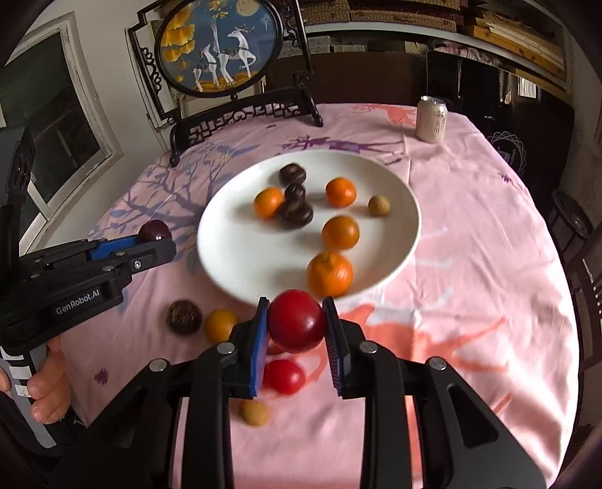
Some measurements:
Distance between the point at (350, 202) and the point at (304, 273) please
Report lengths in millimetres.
105 millimetres

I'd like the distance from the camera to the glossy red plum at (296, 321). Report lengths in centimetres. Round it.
10 centimetres

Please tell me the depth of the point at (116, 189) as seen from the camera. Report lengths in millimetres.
999 millimetres

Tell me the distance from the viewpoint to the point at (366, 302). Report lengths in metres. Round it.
0.20 metres

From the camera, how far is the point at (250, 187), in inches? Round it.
13 inches

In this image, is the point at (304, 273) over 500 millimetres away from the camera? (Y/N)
N

